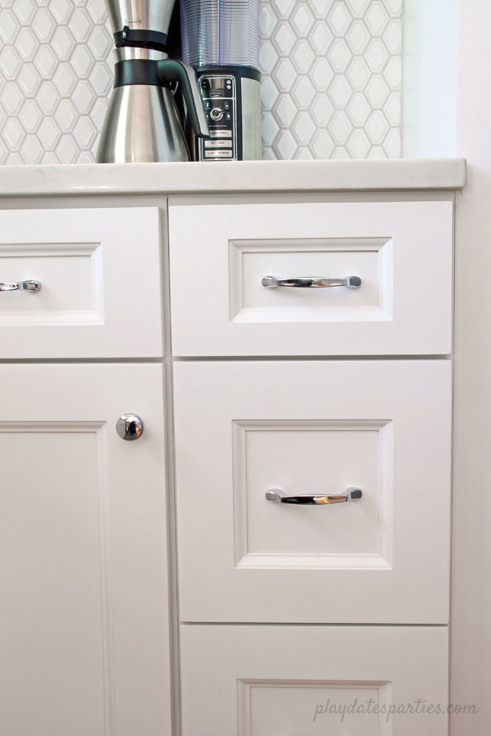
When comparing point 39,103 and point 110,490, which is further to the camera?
point 39,103

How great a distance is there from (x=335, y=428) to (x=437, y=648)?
288mm

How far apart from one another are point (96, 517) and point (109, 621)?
13cm

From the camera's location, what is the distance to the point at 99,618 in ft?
2.48

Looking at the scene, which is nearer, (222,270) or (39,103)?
(222,270)

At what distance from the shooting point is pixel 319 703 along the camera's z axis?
0.75 m

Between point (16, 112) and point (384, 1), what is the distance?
0.69 m

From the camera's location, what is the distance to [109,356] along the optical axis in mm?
733

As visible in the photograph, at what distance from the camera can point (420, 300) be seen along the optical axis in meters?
0.72

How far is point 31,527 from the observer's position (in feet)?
2.48

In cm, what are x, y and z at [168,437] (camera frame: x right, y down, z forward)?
(-9, 8, 74)

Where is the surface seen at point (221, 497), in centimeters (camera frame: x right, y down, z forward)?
(-3, 15, 74)

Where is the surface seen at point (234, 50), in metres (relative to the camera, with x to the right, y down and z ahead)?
(-0.02, -0.51, 1.00)

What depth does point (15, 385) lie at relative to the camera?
2.44 ft

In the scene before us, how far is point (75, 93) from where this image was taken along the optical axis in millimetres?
1126

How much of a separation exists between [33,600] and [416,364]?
54 cm

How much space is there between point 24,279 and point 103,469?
0.25 metres

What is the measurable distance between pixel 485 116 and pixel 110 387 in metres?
0.55

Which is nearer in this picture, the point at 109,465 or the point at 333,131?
the point at 109,465

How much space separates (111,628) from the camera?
2.48 ft

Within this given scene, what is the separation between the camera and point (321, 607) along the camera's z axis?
74 centimetres
